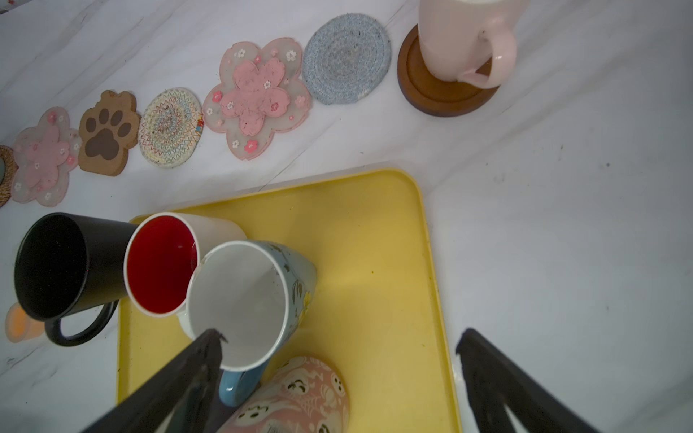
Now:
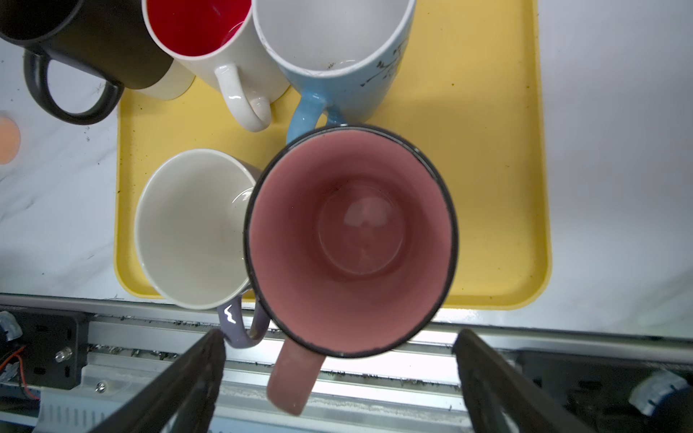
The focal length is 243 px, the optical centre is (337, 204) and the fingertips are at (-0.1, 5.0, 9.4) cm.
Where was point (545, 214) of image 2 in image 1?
[455, 399]
